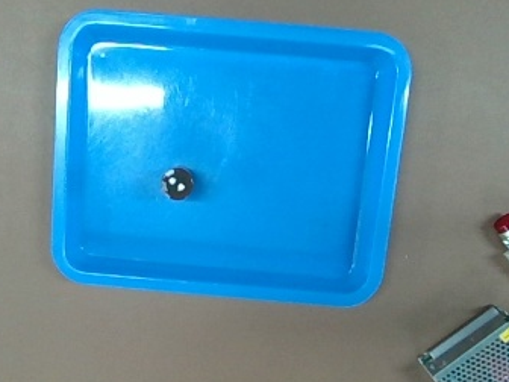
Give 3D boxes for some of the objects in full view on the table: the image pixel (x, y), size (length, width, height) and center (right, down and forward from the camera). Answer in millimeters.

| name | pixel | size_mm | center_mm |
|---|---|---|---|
| blue plastic tray | [237, 158] | [330, 261, 32] | [-30, -28, 590] |

